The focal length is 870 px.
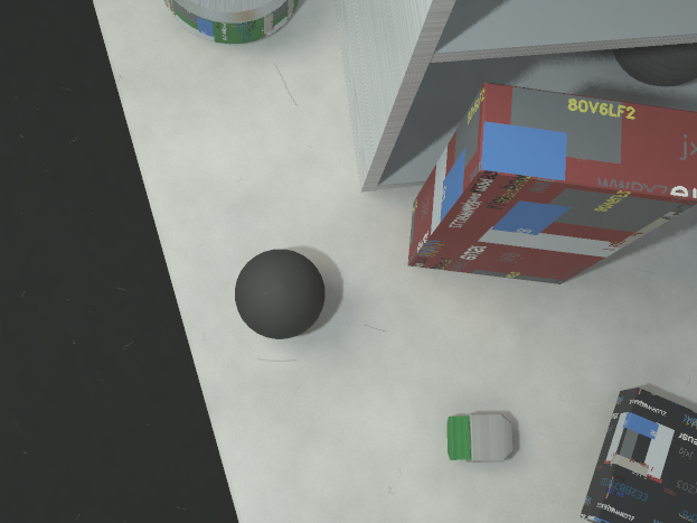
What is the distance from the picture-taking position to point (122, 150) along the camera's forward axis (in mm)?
1175

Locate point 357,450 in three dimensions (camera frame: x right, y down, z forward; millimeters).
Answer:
(5, 103, 475)

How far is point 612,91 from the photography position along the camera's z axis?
53.0 cm

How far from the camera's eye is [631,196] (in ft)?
1.140

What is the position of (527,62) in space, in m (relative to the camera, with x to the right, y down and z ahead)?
(0.109, -0.122, 0.529)

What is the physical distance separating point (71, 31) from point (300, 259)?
89.0 cm

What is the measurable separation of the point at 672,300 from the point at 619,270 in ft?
0.119

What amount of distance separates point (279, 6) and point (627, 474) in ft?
1.054

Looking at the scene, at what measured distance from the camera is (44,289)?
3.687 ft

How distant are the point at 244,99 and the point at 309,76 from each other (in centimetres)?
4.1

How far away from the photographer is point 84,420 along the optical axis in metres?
1.092

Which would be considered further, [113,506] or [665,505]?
[113,506]

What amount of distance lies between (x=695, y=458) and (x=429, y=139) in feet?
0.756

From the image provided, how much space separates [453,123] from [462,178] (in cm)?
15.4

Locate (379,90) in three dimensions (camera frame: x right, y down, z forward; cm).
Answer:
(1.5, -8.1, 41.3)

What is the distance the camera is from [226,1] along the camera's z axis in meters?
0.489

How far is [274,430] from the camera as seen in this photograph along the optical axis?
1.552 feet

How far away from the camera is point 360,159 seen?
49.5 centimetres

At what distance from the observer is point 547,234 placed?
411 mm
